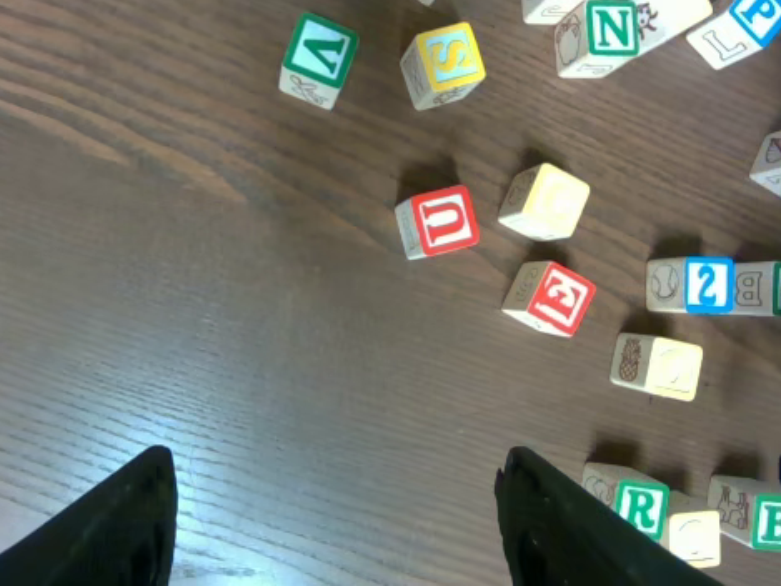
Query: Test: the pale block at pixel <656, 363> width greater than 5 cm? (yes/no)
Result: no
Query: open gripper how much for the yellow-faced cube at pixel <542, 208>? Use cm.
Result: 3.8 cm
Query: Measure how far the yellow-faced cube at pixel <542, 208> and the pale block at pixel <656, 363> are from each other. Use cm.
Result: 10.3 cm
